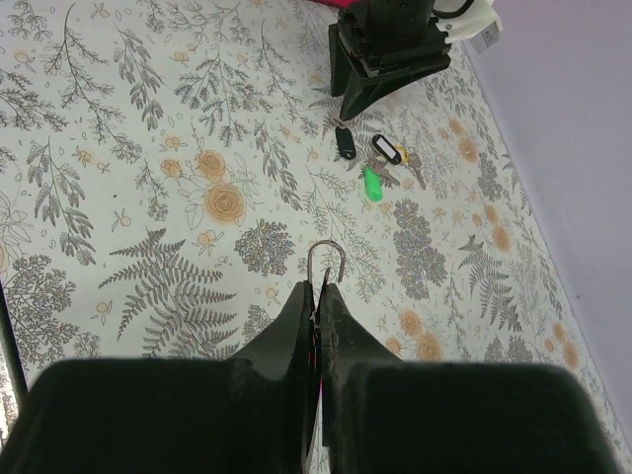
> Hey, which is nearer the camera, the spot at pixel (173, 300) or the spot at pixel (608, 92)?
It looks like the spot at pixel (173, 300) is nearer.
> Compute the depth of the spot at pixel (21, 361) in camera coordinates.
26.6 centimetres.
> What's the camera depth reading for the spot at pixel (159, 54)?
It's roughly 38.0 centimetres from the lens.
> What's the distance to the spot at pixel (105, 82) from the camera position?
About 34.6 centimetres from the camera.
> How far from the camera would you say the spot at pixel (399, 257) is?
I'd say 47.0 centimetres.
